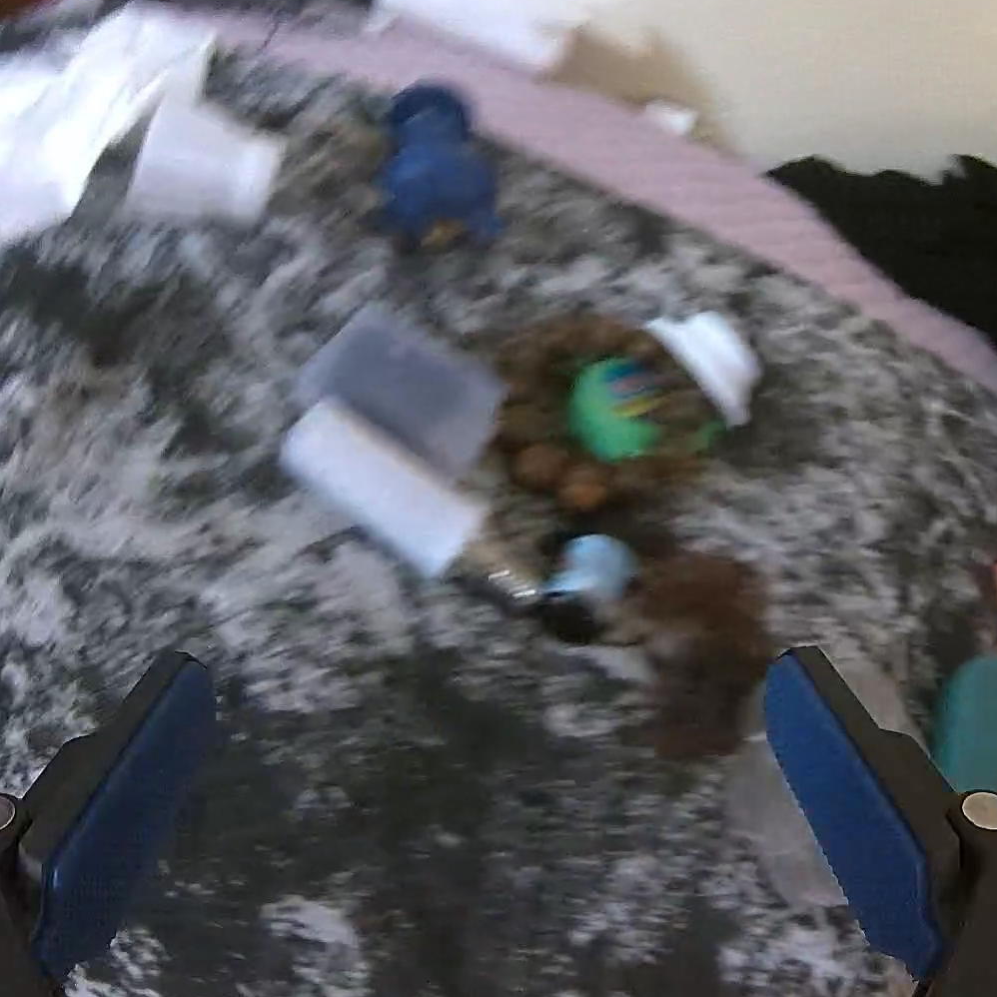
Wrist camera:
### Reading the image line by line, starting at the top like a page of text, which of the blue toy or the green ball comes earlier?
The blue toy

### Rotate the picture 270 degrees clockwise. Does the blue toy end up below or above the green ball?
Below

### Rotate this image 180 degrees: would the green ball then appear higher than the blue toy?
Yes

